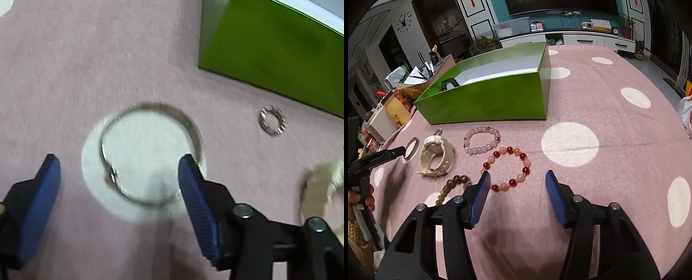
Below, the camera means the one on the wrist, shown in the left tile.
1. Camera-to-surface at [30, 46] range? (in inches)
About 6.2 in.
2. The green box at [303, 51] is how far from the camera? (in inches)
About 6.3 in.
3. The surface at [121, 207] is how far from the camera? (in inches)
About 5.3 in.
4. In terms of distance to the camera, which is greater: the surface at [206, 31] or the surface at [33, 132]?
The surface at [206, 31].
